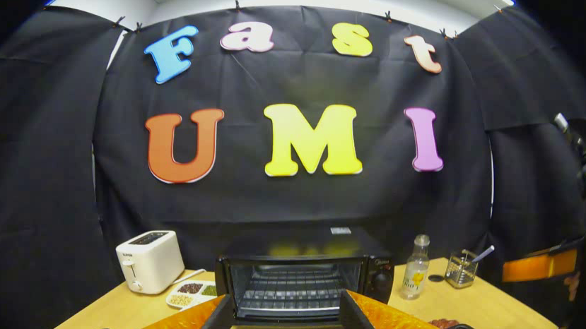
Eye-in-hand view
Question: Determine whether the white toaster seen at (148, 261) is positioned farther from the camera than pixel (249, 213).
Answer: no

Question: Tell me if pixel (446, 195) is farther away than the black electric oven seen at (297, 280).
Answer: yes

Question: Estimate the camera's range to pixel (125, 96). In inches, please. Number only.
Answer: 26.8

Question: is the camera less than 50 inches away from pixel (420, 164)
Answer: yes

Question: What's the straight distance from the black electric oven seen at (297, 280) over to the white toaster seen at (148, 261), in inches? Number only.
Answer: 15.1

